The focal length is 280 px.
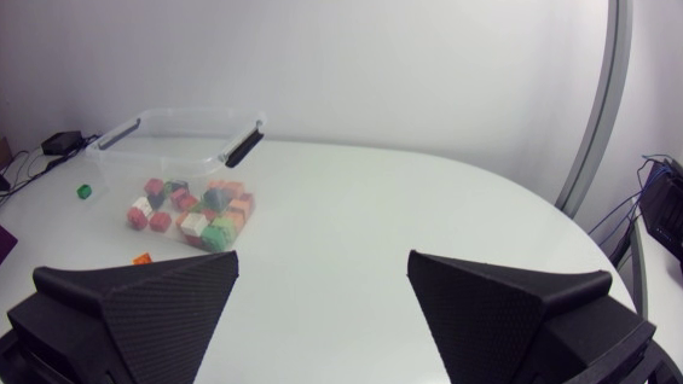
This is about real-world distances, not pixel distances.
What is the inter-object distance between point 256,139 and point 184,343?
350 millimetres

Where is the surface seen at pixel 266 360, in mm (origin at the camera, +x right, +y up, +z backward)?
(-83, -195, -265)

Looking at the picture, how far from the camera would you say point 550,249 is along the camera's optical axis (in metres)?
0.432

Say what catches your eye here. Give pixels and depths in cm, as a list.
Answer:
- container (174, 115): 43.8 cm

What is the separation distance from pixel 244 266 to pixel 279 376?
0.584ft

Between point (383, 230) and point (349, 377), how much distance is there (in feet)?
0.864

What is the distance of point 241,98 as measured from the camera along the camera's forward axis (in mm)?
692

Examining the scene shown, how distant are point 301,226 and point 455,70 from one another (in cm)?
53.9

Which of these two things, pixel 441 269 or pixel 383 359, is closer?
pixel 441 269

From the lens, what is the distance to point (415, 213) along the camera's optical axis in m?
0.513

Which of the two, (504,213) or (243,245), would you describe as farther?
(504,213)

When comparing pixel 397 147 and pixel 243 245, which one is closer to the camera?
pixel 243 245

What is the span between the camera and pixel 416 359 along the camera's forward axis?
0.909ft

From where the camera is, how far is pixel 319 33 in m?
0.588

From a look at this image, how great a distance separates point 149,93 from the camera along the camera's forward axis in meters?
0.681

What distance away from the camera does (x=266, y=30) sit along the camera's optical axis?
1.922 feet

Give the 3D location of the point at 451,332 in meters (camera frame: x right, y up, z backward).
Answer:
(0.034, -0.043, -0.072)

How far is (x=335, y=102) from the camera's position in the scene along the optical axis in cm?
69.0
